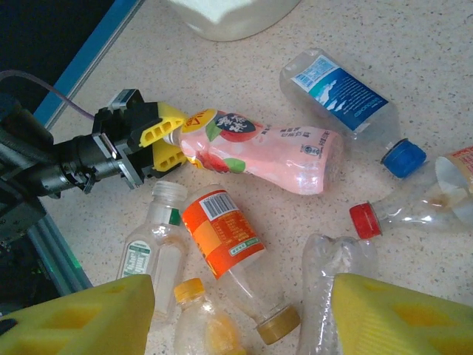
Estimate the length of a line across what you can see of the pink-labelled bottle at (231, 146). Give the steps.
True size ≈ 18.9 cm
Endpoints: (167, 135), (339, 166)
Size in pixels = √((339 − 167)² + (166 − 135)²) = 175 px
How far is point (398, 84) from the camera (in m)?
0.305
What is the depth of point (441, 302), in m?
0.069
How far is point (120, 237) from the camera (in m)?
0.401
